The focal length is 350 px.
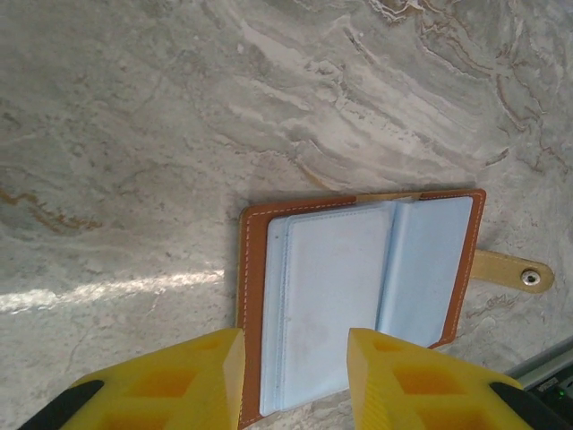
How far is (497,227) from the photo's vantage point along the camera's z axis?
241mm

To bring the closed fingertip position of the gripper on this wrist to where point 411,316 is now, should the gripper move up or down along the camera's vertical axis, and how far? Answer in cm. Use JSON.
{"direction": "down", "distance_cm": 2.2}

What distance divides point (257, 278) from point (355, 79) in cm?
9.1

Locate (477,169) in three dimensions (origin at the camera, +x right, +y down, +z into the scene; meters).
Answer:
(0.112, -0.027, 0.209)

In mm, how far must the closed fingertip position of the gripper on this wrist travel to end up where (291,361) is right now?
72

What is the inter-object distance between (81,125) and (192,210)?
0.139 ft

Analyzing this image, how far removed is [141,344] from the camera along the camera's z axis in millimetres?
129

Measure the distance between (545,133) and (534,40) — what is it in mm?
67

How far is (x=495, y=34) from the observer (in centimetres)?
18.3

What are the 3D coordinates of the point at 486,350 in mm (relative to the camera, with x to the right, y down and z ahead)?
(164, 113, 291)

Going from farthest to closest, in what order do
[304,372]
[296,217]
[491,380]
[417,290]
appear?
[417,290]
[304,372]
[296,217]
[491,380]

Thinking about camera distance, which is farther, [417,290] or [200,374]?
[417,290]

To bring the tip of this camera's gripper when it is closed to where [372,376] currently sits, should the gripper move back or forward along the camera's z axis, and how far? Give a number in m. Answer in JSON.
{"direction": "back", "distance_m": 0.026}

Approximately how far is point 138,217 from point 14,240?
0.034 m

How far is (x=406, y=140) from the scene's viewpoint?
0.560 feet

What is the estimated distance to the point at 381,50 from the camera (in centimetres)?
14.8

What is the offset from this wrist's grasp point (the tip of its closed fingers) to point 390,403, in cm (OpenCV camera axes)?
(1.5, -0.4, -3.6)

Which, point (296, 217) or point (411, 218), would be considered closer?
point (296, 217)

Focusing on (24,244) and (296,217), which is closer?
(24,244)

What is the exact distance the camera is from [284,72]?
12.8 cm

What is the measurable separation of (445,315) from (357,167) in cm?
12.3

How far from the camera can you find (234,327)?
149 millimetres

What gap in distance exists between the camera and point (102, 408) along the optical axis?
0.056m

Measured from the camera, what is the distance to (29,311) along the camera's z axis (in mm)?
107

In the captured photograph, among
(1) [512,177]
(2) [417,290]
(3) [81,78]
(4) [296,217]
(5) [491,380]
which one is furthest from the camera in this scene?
(1) [512,177]

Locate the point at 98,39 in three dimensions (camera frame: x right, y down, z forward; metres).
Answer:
(-0.053, -0.049, 0.096)

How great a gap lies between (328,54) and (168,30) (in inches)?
2.35
